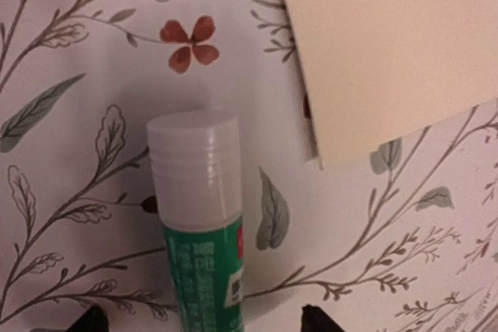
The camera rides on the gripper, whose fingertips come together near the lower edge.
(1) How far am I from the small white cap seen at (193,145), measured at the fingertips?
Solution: About 6.3 cm
